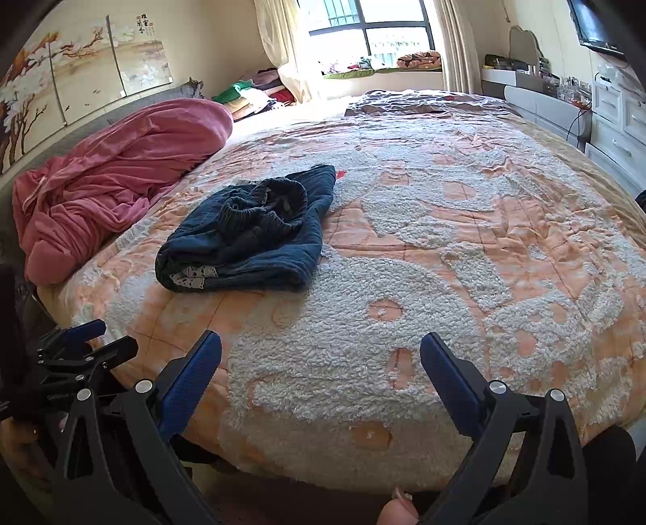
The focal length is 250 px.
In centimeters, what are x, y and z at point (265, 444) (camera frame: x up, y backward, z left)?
(-12.6, -13.9, 3.9)

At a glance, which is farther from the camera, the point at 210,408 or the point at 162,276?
the point at 162,276

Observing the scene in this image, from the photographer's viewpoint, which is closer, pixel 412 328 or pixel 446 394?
pixel 446 394

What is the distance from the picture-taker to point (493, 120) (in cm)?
53.9

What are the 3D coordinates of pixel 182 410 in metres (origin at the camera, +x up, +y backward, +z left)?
(-0.053, -0.069, 0.050)

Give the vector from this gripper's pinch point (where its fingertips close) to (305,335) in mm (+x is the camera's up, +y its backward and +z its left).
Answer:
(-15, -48, 12)

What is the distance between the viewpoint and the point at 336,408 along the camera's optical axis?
0.135 m

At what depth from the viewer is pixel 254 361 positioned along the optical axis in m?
0.171

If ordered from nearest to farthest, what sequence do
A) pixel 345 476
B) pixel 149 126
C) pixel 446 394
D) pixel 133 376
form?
pixel 446 394, pixel 345 476, pixel 133 376, pixel 149 126

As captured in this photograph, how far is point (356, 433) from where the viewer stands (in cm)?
12.5

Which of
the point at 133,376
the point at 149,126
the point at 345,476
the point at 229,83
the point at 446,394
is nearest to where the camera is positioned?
the point at 446,394

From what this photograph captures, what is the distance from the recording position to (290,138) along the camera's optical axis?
2.271 feet

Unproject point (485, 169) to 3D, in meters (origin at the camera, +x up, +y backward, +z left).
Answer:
(0.158, -0.316, -0.269)

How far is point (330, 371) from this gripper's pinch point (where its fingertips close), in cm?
4.1

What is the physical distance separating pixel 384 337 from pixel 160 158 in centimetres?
89.3

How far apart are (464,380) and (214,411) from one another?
6.91 inches

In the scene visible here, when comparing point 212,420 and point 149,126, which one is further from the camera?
point 149,126

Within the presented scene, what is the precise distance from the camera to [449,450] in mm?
104

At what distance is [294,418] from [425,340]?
0.098 metres

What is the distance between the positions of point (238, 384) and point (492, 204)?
13.07 inches

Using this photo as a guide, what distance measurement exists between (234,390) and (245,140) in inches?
40.78

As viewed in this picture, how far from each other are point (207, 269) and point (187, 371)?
0.565 ft

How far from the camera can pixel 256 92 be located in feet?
6.025

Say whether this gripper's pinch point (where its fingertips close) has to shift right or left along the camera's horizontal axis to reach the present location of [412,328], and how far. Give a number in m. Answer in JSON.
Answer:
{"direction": "right", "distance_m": 0.061}

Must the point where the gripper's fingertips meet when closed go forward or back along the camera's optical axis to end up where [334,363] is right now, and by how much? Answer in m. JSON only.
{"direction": "forward", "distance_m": 0.026}

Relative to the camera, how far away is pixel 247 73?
2229 mm

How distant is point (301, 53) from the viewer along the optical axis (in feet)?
6.291
